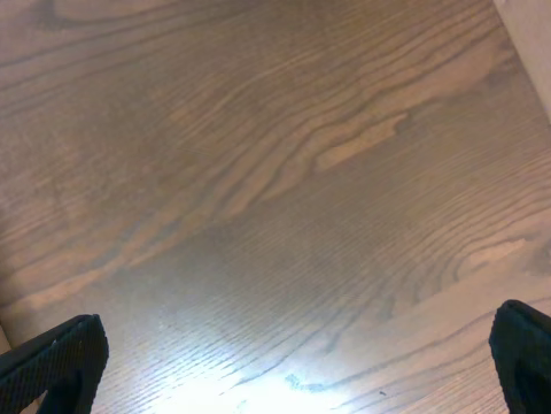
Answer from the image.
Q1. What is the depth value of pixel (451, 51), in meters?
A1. 0.417

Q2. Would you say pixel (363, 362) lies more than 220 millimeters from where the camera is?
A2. yes

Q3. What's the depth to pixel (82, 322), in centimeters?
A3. 8.7

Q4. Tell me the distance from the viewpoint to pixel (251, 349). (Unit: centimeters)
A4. 39.7

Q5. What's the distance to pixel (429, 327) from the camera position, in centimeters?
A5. 41.0

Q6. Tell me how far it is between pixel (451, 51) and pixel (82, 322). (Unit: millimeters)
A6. 460

